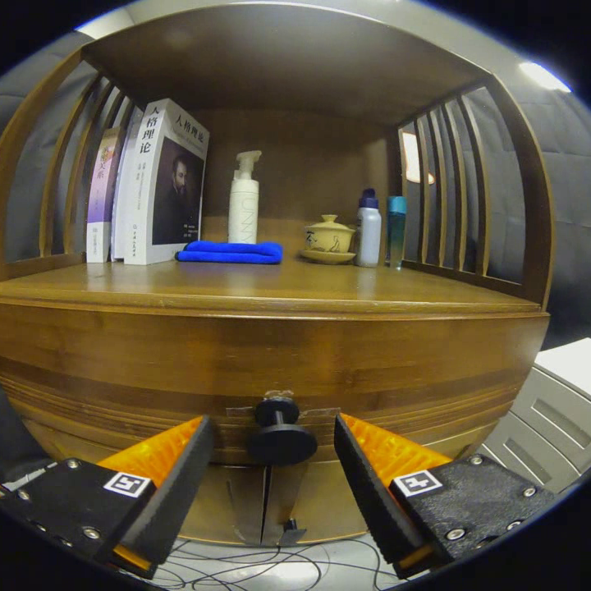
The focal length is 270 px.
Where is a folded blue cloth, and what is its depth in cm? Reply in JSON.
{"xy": [230, 253], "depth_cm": 32.1}
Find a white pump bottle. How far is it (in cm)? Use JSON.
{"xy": [245, 201], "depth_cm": 35.2}
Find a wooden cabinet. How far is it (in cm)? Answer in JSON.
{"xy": [266, 345], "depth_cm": 13.8}
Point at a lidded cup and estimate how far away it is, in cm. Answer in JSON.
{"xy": [329, 238], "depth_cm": 35.3}
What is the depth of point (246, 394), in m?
0.143
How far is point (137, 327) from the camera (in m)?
0.131
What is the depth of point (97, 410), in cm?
14.1
